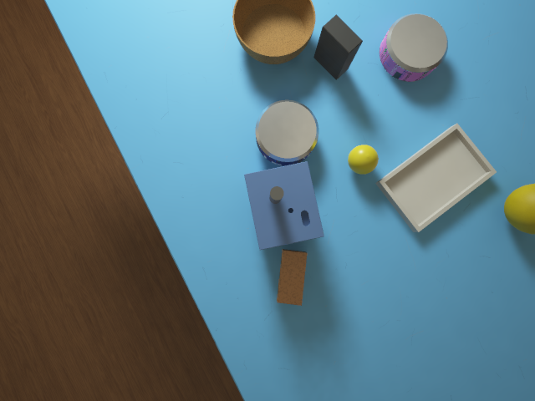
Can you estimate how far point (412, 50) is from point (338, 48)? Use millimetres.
111
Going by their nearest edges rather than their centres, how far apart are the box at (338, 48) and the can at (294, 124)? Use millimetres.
71
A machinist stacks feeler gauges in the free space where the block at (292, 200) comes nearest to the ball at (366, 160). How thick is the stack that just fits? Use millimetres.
65
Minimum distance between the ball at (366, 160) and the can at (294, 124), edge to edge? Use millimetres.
48
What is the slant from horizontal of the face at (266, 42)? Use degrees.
0
